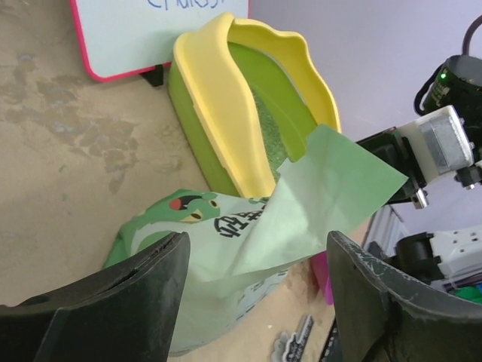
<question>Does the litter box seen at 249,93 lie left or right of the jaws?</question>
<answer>left</answer>
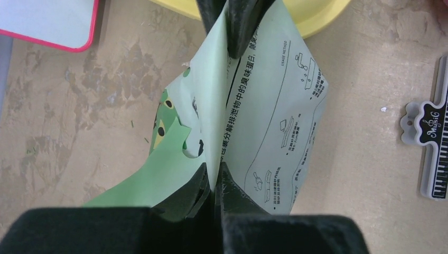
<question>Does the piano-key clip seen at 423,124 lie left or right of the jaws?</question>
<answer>right</answer>
